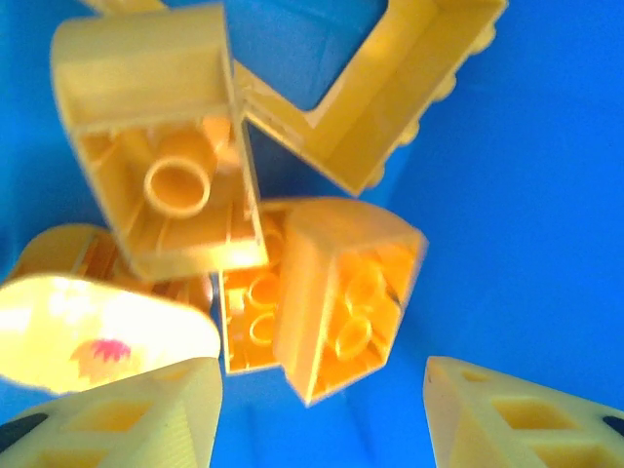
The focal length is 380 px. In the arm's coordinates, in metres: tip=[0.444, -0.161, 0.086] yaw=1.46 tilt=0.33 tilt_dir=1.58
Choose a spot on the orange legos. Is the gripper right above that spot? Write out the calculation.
Orange legos: at (336, 302)
Going straight down, the gripper lands at: (306, 344)
Offset right in the picture ≈ 0.009 m
Offset up in the picture ≈ 0.012 m
Picture right, in the arm's axes = (cos(yaw), sin(yaw)) = (cos(1.46), sin(1.46)) = (0.111, 0.994)
Picture up, in the arm's axes = (-sin(yaw), cos(yaw)) = (-0.994, 0.111)
Move = offset right * picture right + offset up * picture up = 0.009 * (0.111, 0.994) + 0.012 * (-0.994, 0.111) = (-0.011, 0.010) m
Target = tip + move = (0.444, -0.161) + (-0.011, 0.010) = (0.433, -0.151) m
Distance to move = sqrt((-0.011)^2 + 0.010^2) = 0.015 m
Lined up (within 0.02 m)? 0.015 < 0.02, so yes
